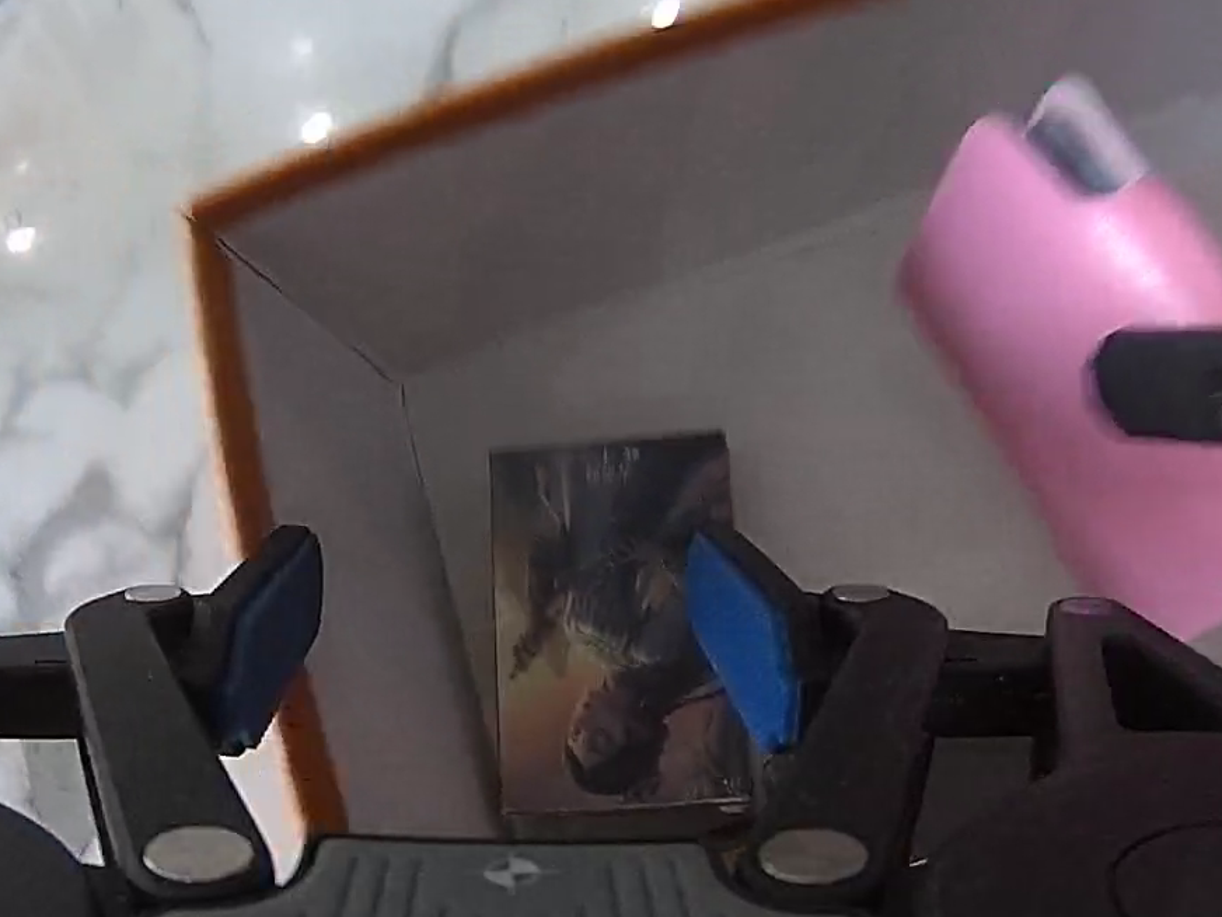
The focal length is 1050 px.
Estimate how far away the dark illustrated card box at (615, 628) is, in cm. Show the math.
Real span ≈ 7.2 cm
Edges: (599, 441), (631, 808)
Span in the image = √((631 - 599)² + (808 - 441)²) = 368 px
Distance = focal length · real span / span in the image = 1050 · 7.2 / 368 = 20.5 cm
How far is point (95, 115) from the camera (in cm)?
28.1
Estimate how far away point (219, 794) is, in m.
0.070
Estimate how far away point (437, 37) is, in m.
0.262
